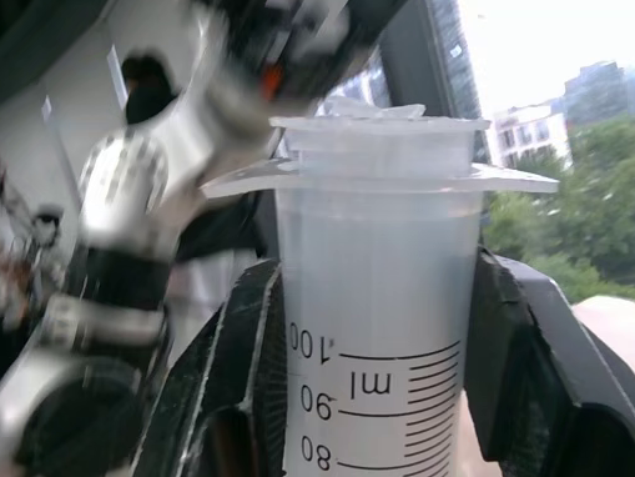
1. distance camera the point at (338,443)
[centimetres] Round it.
about 8 cm
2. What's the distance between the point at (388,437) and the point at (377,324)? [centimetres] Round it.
about 2 cm
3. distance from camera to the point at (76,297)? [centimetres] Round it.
about 25 cm
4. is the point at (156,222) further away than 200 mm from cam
yep
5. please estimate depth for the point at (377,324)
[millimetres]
about 78 mm
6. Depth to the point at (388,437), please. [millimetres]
about 83 mm
